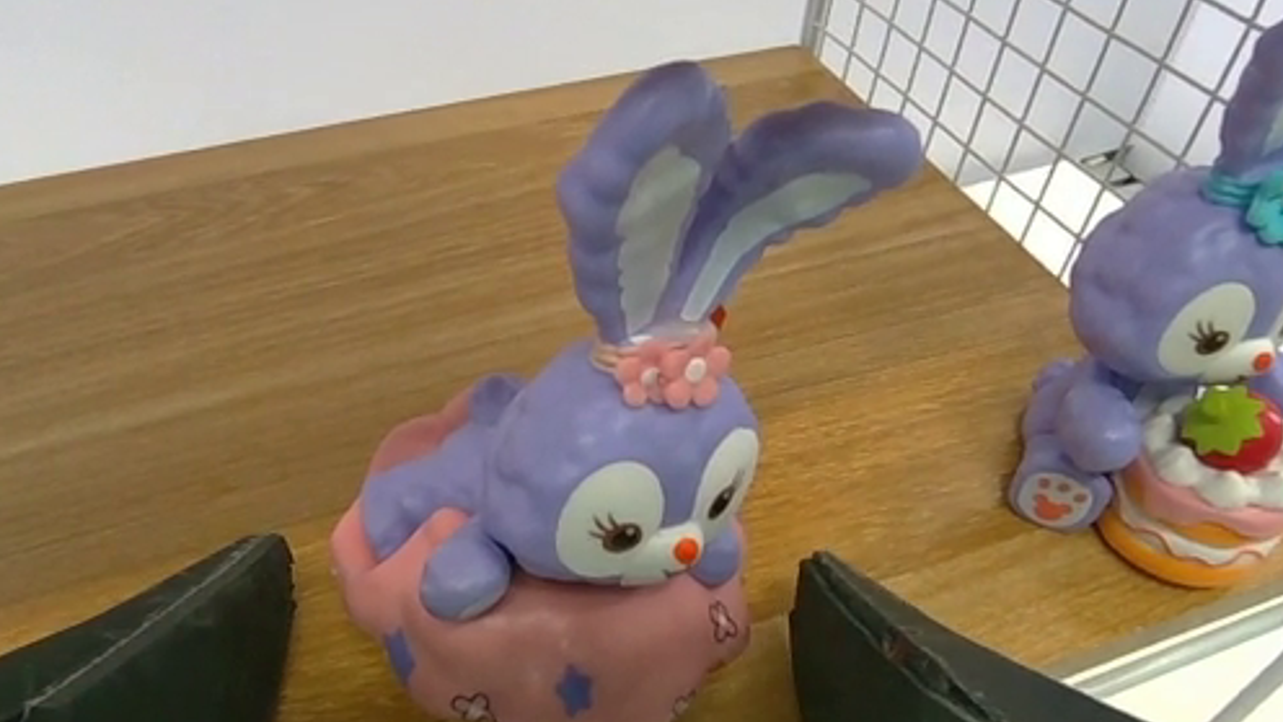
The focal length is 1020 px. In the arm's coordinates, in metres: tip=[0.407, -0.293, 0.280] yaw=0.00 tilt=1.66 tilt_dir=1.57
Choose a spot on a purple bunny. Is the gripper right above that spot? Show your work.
Purple bunny: pixel (603, 472)
Where the gripper would land: (537, 568)
Gap right in the image ≈ 0.008 m
Gap up in the image ≈ -0.016 m, ignoring height (the point only appears above the landing spot because of the viewpoint)
Image right, in the arm's axes = (cos(yaw), sin(yaw)) = (cos(0.00), sin(0.00)) = (1.000, 0.000)
Image up, in the arm's axes = (-sin(yaw), cos(yaw)) = (0.000, 1.000)
Move = gap right × image right + gap up × image up = 0.008 × (1.000, 0.000) + (-0.016) × (0.000, 1.000) = (0.008, -0.016) m
Goal = tip + move = (0.407, -0.293) + (0.008, -0.016) = (0.415, -0.309) m
Distance to move = √(0.008² + (-0.016)²) = 0.018 m
Lined up (within 0.02 m)? 0.018 < 0.02, so yes
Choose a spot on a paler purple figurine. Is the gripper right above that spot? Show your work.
Paler purple figurine: pixel (539, 542)
Where the gripper would land: (537, 568)
Gap right in the image ≈ 0.001 m
Gap up in the image ≈ -0.020 m, ignoring height (the point only appears above the landing spot because of the viewpoint)
Image right, in the arm's axes = (cos(yaw), sin(yaw)) = (cos(0.00), sin(0.00)) = (1.000, 0.000)
Image up, in the arm's axes = (-sin(yaw), cos(yaw)) = (0.000, 1.000)
Move = gap right × image right + gap up × image up = 0.001 × (1.000, 0.000) + (-0.020) × (0.000, 1.000) = (0.001, -0.020) m
Goal = tip + move = (0.407, -0.293) + (0.001, -0.020) = (0.408, -0.313) m
Distance to move = √(0.001² + (-0.020)²) = 0.02002 m
Lined up (within 0.02 m)? 0.02002 ≥ 0.02, so no
